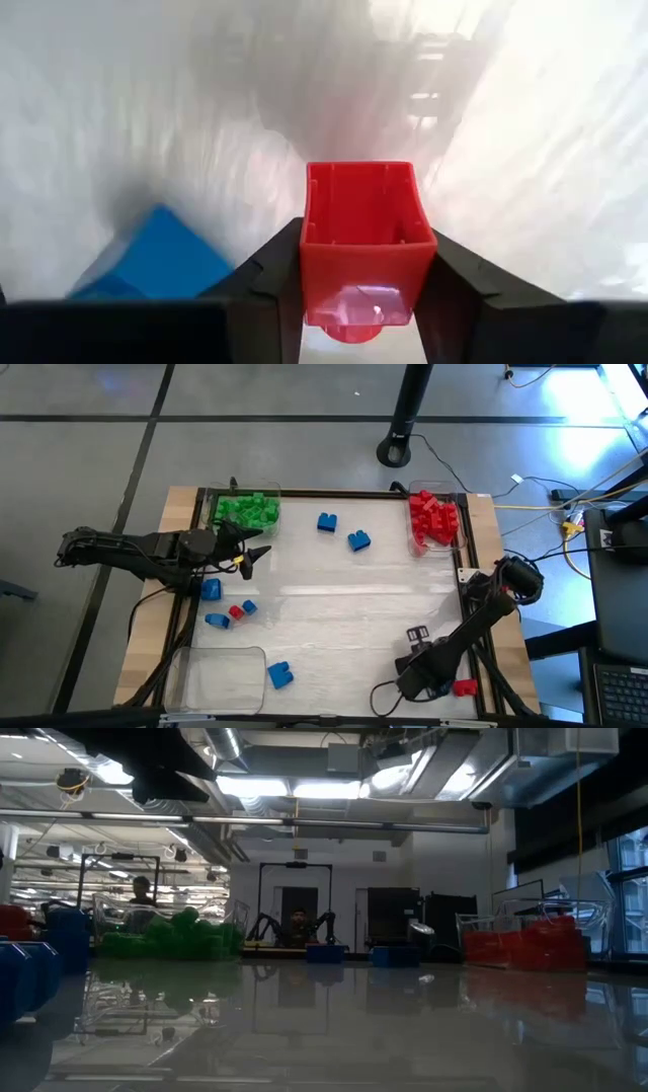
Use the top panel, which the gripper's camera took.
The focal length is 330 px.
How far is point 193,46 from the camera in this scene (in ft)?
0.37

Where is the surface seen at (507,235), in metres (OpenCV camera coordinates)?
(0.088, 0.024, 0.155)

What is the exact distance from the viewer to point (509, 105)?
4.83 inches

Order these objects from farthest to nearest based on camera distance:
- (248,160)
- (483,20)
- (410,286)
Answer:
(248,160) → (483,20) → (410,286)

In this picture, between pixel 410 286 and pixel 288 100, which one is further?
pixel 288 100

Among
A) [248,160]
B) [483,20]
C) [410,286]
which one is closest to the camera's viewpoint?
[410,286]

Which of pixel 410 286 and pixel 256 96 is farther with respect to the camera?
pixel 256 96

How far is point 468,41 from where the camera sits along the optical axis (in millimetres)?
111

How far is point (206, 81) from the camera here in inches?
4.65

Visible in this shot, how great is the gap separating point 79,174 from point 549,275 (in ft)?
0.75

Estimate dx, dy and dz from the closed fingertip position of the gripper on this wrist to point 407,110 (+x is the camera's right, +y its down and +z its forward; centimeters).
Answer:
(2.2, -4.6, 1.5)

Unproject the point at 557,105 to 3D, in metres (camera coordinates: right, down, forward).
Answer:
(0.089, -0.030, 0.123)

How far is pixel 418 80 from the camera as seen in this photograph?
0.12m

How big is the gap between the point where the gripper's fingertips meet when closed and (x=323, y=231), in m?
0.01

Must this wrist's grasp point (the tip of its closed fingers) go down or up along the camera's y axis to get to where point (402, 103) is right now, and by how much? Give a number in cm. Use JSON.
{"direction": "up", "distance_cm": 4.9}

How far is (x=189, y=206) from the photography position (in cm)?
14.6

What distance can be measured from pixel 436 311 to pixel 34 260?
0.19 metres

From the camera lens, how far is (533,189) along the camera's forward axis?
0.14 metres

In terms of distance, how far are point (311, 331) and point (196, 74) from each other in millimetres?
151

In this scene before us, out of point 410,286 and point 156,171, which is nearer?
point 410,286

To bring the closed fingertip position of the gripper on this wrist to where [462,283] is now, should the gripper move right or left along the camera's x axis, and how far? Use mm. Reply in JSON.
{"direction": "right", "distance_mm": 18}

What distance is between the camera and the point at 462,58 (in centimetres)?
11.4

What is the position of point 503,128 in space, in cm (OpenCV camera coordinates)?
(7.1, -2.1, 12.7)

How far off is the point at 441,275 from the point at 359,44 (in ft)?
0.26

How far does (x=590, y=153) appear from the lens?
133mm

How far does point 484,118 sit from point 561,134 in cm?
3.3

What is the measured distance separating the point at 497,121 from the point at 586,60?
3.4 centimetres
